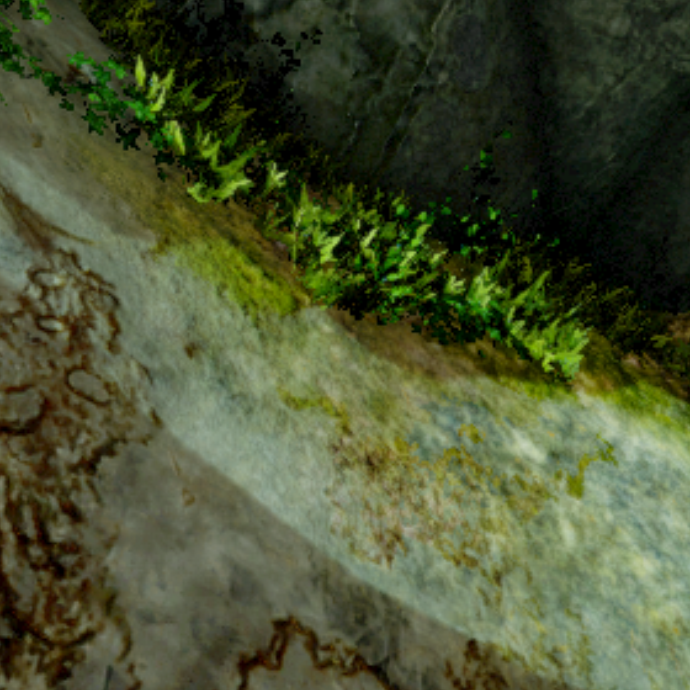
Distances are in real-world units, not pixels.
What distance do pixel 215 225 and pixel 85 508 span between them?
7.32ft

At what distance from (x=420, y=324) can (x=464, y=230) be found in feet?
4.21

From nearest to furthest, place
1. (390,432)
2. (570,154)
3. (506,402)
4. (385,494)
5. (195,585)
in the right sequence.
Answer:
(195,585) → (385,494) → (390,432) → (506,402) → (570,154)

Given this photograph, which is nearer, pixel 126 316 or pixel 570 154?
pixel 126 316

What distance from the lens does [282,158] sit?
623 cm

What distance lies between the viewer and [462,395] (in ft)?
18.2

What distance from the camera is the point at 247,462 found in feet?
13.7

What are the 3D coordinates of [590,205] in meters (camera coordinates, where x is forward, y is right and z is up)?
(8.33, 2.71, 1.53)

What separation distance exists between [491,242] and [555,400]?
5.34ft

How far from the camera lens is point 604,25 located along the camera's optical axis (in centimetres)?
726

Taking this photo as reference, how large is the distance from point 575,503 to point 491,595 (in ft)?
3.89

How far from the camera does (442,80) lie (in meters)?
6.83

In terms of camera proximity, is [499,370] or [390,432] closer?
[390,432]

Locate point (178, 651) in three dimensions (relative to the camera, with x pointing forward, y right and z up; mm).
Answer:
(3458, -672, -1270)

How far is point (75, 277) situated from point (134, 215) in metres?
0.70

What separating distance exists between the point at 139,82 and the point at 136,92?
13.7 inches

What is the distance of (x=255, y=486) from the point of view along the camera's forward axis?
4125 mm

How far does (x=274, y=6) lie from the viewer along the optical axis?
6545 mm

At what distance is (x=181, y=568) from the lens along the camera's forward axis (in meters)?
3.67

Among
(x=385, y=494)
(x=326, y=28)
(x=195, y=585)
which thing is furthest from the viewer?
(x=326, y=28)

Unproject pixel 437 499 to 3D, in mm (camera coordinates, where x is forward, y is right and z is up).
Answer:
(4750, 575, -912)

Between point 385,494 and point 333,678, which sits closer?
point 333,678

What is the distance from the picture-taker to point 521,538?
193 inches
